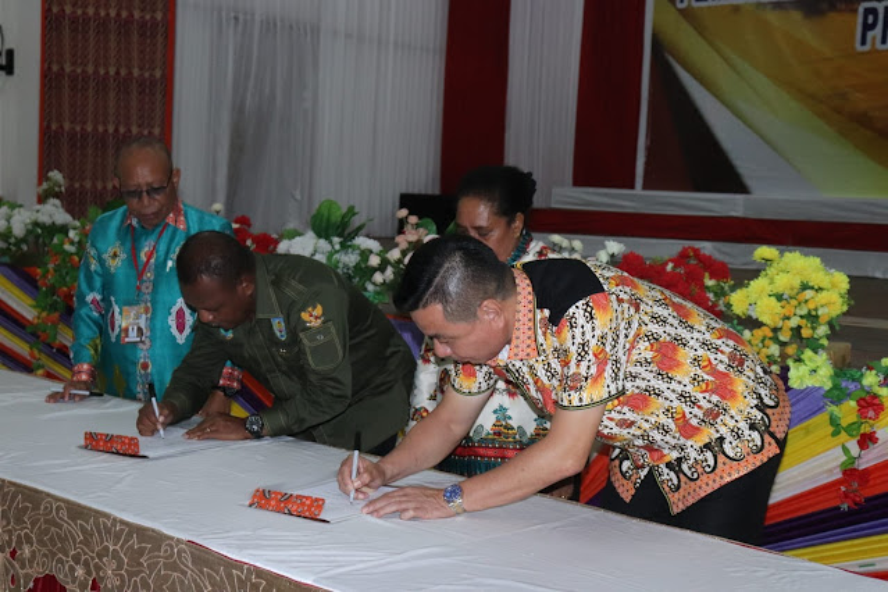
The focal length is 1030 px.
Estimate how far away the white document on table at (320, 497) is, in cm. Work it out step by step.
Edges: (246, 505), (397, 486)
Physical span ≈ 27.8 cm
Span in pixels = √((397 − 246)² + (505 − 486)²) = 152 px
Depth = focal length × physical span / span in pixels = 1030 × 27.8 / 152 = 188.4 cm
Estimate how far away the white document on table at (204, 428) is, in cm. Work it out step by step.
Edges: (85, 449), (252, 418)
Physical span ≈ 37.3 cm
Span in pixels = √((252 − 85)² + (449 − 418)²) = 170 px
Depth = focal length × physical span / span in pixels = 1030 × 37.3 / 170 = 226.0 cm
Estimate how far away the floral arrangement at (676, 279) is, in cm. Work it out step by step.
Edges: (615, 264), (723, 315)
Physical span ≈ 37.6 cm
Span in pixels = √((723 − 615)² + (315 − 264)²) = 119 px
Depth = focal length × physical span / span in pixels = 1030 × 37.6 / 119 = 325.4 cm
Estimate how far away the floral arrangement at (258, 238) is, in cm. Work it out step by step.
Edges: (231, 221), (276, 251)
Physical span ≈ 20.6 cm
Span in pixels = √((276 − 231)² + (251 − 221)²) = 54 px
Depth = focal length × physical span / span in pixels = 1030 × 20.6 / 54 = 392.9 cm
